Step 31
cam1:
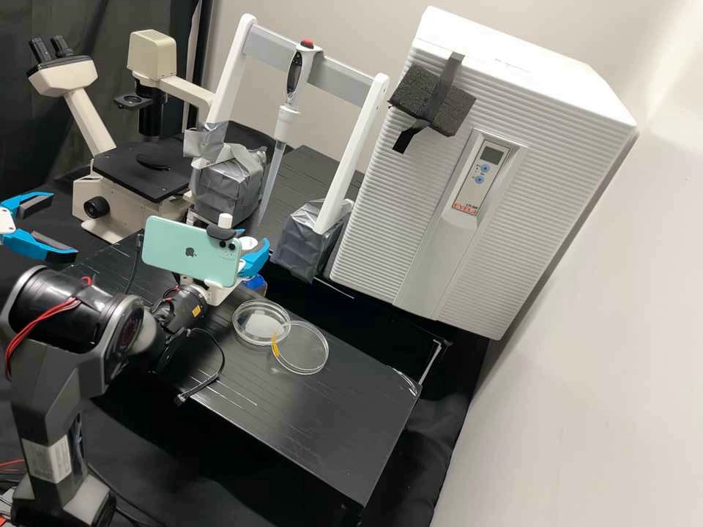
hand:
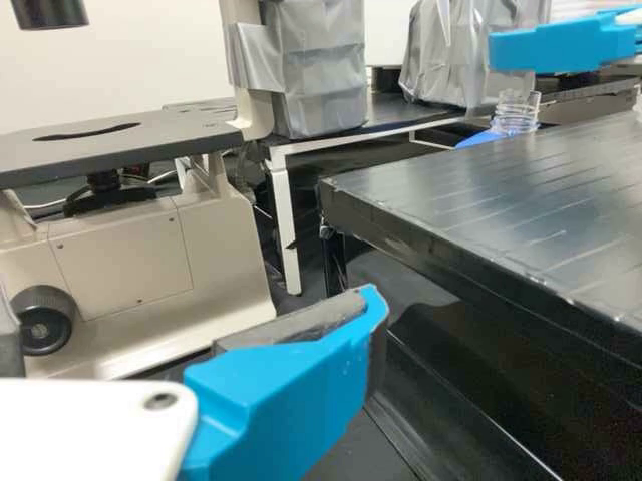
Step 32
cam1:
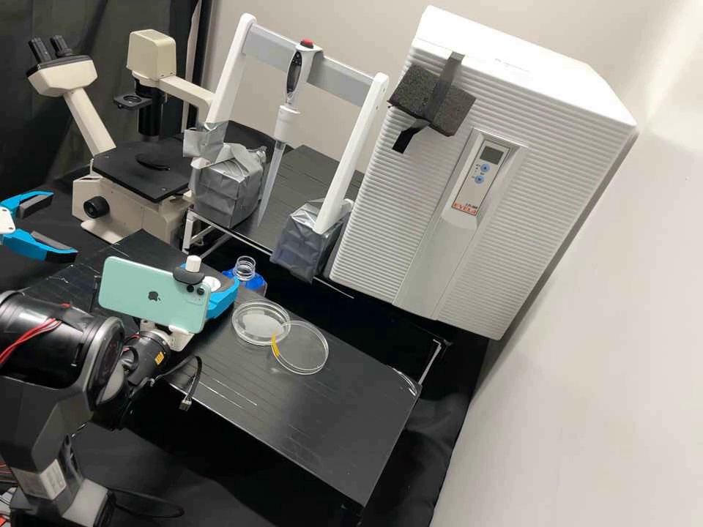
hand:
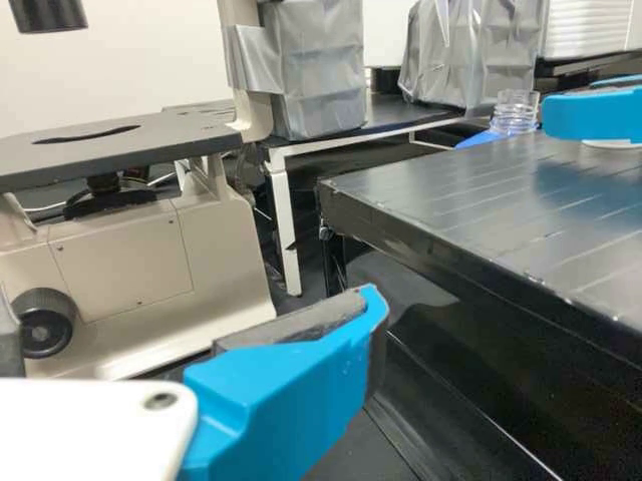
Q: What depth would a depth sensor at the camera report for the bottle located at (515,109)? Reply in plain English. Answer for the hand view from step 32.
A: The bottle located at (515,109) has a depth from the camera of 35.1 centimeters.
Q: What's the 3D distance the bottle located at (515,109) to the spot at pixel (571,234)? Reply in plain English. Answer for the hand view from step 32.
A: The direct distance between the bottle located at (515,109) and the spot at pixel (571,234) works out to 21.1 centimeters.
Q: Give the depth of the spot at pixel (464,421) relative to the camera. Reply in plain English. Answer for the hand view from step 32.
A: The photo places the spot at pixel (464,421) at a depth of 26.8 centimeters.
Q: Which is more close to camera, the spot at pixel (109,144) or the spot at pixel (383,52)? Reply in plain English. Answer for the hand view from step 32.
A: From the camera's viewpoint, the closer of the spot at pixel (109,144) and the spot at pixel (383,52) is the spot at pixel (109,144).
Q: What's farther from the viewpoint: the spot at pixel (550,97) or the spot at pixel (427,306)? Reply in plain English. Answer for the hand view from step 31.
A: Seen from the camera, of the spot at pixel (550,97) and the spot at pixel (427,306) the further one is the spot at pixel (550,97).
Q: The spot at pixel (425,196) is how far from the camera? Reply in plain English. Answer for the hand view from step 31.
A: Relative to the camera, the spot at pixel (425,196) sits at a depth of 23.1 centimeters.
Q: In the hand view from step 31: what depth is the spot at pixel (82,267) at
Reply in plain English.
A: The spot at pixel (82,267) sits 33.3 centimeters from the camera.
